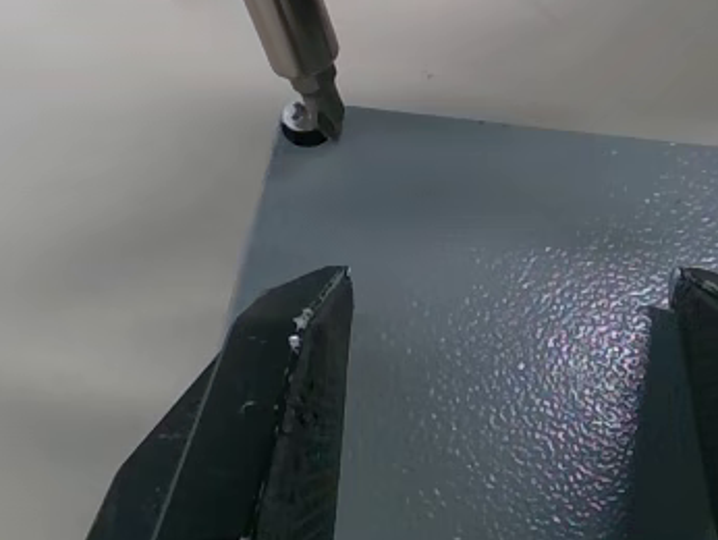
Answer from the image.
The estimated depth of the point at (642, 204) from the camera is 0.108 m.
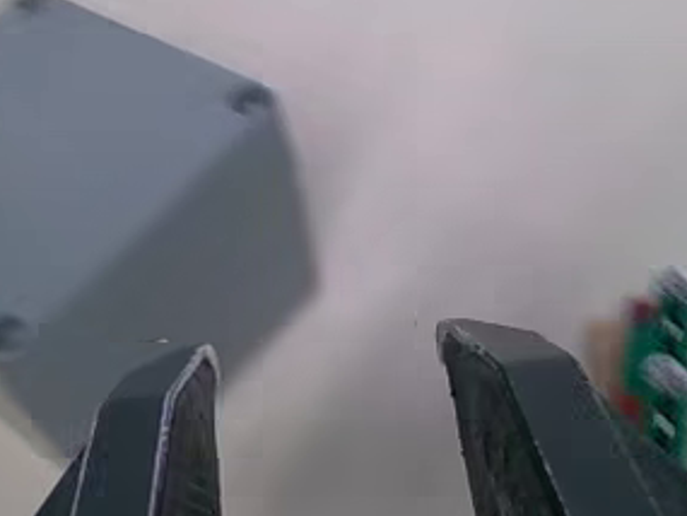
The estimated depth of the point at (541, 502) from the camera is 0.069 m.
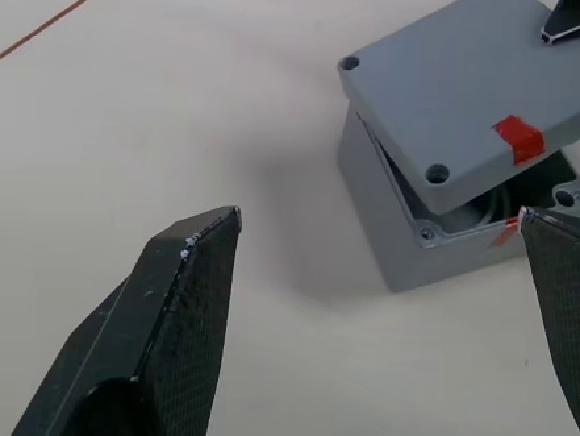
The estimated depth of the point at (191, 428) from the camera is 0.072 m.
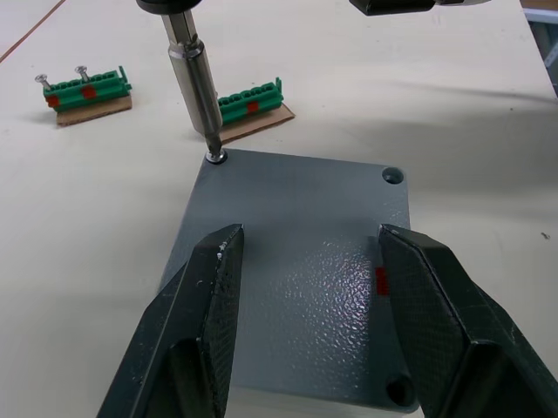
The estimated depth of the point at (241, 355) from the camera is 0.081 m.
